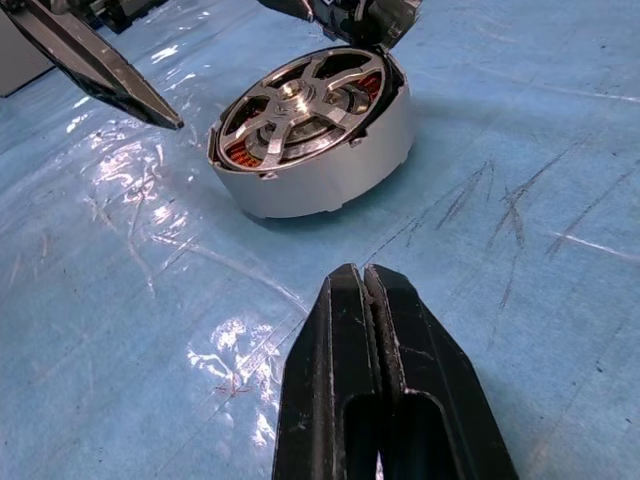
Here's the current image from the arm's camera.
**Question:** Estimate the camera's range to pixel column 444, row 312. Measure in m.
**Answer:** 0.122 meters

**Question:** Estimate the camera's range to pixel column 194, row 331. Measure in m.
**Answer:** 0.153 meters

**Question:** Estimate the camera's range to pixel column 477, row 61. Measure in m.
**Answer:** 0.210 meters

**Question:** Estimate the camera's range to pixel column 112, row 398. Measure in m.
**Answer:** 0.147 meters

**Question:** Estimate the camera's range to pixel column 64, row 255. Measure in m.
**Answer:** 0.227 meters

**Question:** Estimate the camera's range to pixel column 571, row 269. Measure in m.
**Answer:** 0.117 meters

